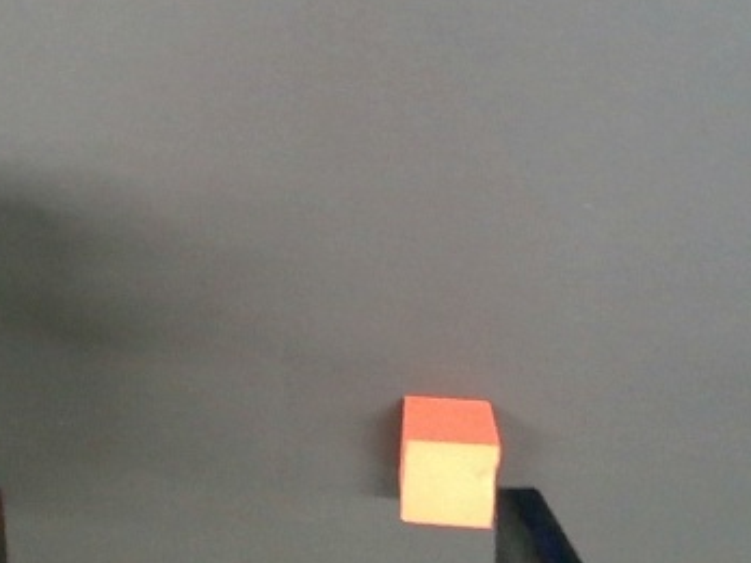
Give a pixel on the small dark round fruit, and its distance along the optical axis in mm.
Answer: Not found.
